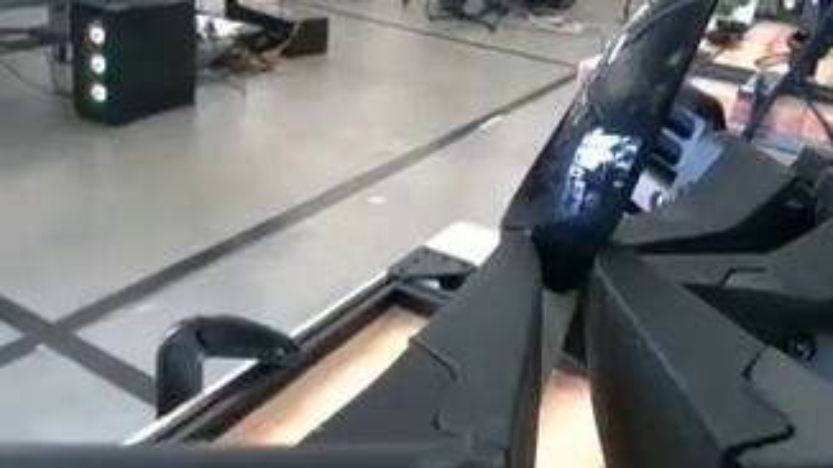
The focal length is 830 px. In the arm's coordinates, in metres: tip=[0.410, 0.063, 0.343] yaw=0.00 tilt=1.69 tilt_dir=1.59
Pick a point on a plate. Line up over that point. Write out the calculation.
Plate: pixel (624, 93)
Where the gripper would land: (572, 284)
Gap right in the picture ≈ 0.002 m
Gap up in the picture ≈ 0.002 m
Picture right, in the arm's axes = (cos(yaw), sin(yaw)) = (cos(0.00), sin(0.00)) = (1.000, 0.000)
Picture up, in the arm's axes = (-sin(yaw), cos(yaw)) = (0.000, 1.000)
Move = gap right × picture right + gap up × picture up = 0.002 × (1.000, 0.000) + 0.002 × (0.000, 1.000) = (0.002, 0.002) m
Goal = tip + move = (0.410, 0.063) + (0.002, 0.002) = (0.412, 0.065) m
Distance to move = √(0.002² + 0.002²) = 0.003 m
Already lined up (within 0.02 m)? 0.003 < 0.02, so yes
